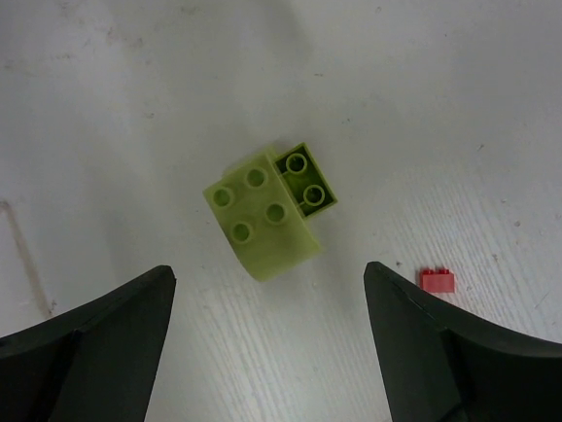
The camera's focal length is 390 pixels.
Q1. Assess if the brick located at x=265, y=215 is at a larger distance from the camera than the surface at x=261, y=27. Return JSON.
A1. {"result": false}

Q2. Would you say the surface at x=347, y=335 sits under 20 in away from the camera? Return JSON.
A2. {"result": true}

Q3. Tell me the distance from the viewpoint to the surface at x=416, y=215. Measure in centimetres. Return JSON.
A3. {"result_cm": 20.1}

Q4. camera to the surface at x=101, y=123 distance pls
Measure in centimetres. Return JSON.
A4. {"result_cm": 23.1}

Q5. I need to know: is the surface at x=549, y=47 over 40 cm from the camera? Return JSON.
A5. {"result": false}

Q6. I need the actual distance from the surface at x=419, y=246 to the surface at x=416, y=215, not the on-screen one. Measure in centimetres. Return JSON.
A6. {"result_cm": 1.6}

